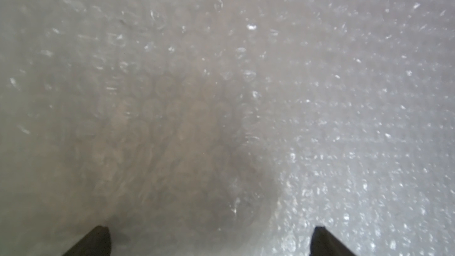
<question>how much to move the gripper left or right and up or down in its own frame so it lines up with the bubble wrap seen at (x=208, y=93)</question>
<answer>Left 0.1 centimeters, then up 5.3 centimeters.</answer>
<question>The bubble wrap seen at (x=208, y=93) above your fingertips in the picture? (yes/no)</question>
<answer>Yes.</answer>
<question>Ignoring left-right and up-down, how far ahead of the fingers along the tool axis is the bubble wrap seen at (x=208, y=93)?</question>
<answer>About 3.3 centimeters.</answer>
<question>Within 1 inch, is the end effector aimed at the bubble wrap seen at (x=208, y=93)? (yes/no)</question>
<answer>No.</answer>
